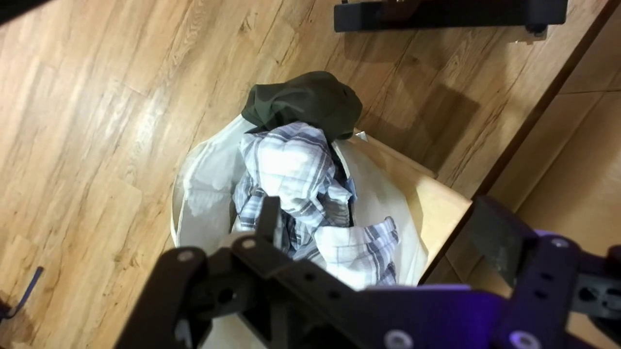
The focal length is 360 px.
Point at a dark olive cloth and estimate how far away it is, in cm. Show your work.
Position in the image: (316, 100)
Edge pixels: (249, 92), (361, 112)
Span in pixels = √((361 - 249)² + (112 - 92)²) = 114 px
Actual span ≈ 15.5 cm
Distance from the camera = focal length · actual span / span in pixels = 360 · 15.5 / 114 = 48.9 cm
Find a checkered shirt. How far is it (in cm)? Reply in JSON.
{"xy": [294, 166], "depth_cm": 40.3}
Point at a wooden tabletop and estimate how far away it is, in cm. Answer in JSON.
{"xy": [438, 203], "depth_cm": 74.0}
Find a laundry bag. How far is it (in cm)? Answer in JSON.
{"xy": [208, 183], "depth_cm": 52.6}
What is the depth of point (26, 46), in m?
1.276
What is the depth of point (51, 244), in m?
1.419
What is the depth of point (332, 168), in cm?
41.7
